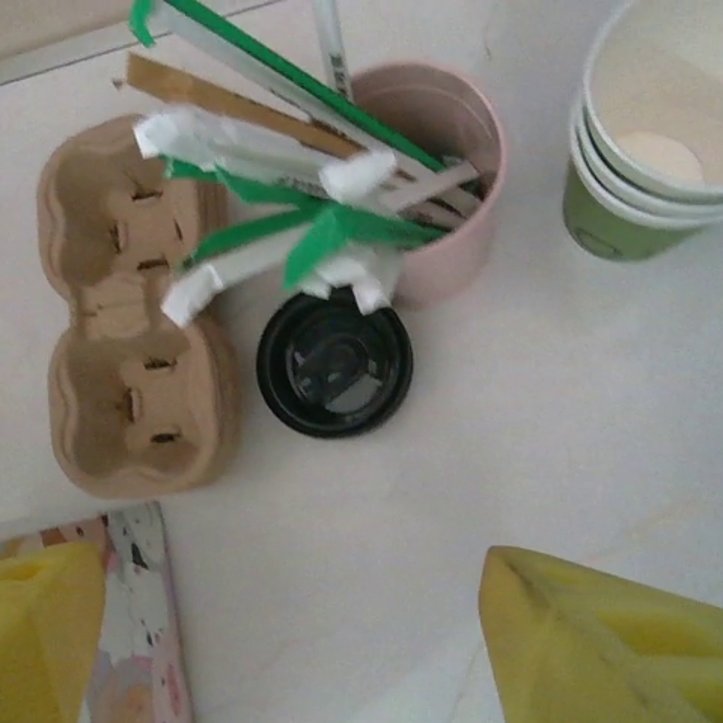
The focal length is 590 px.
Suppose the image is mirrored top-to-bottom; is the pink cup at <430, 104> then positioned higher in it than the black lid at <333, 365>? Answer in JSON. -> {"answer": "no"}
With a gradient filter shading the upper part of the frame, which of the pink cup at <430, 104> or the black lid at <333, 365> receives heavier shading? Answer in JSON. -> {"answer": "the pink cup"}
